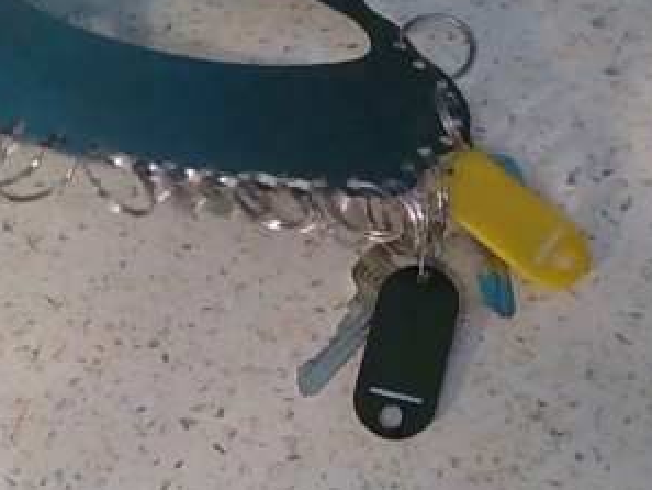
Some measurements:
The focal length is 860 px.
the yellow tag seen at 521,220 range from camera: 23.4 centimeters
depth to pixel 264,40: 28.8 centimeters
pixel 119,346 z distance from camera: 25.0 centimeters
